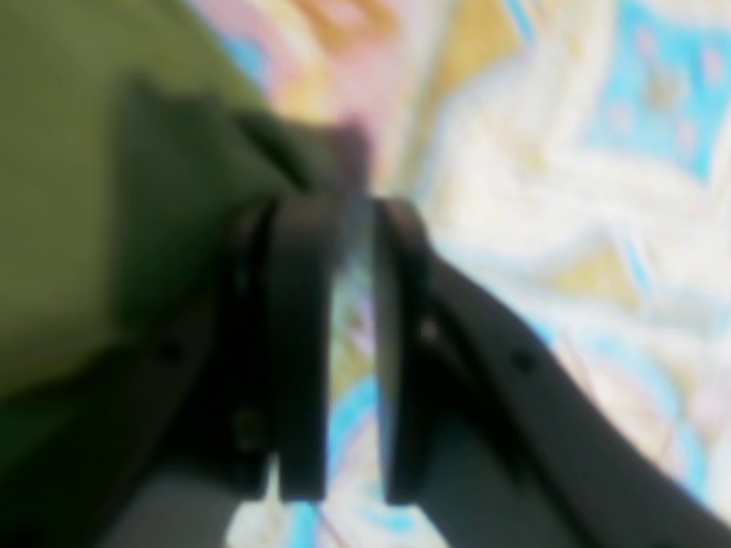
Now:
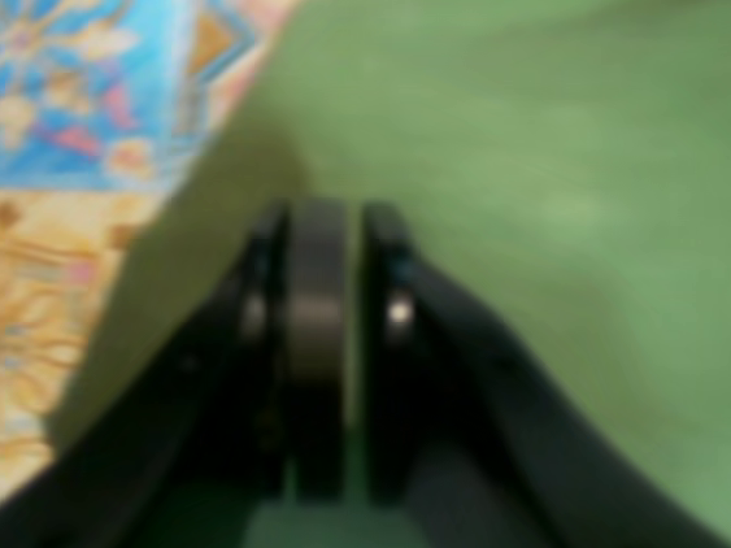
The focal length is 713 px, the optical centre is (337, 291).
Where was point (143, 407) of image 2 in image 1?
on the gripper
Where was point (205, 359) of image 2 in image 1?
on the gripper
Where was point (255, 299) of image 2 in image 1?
on the gripper
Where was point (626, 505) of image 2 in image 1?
on the gripper
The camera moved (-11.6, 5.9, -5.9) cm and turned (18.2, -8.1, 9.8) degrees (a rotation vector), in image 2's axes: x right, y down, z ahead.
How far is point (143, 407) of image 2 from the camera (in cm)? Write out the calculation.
In image 1: it moves with the camera, so can't triangulate
Depth by eye ~ 7.6 cm
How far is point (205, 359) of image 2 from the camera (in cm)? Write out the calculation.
In image 1: it moves with the camera, so can't triangulate
Depth by eye ~ 8.3 cm
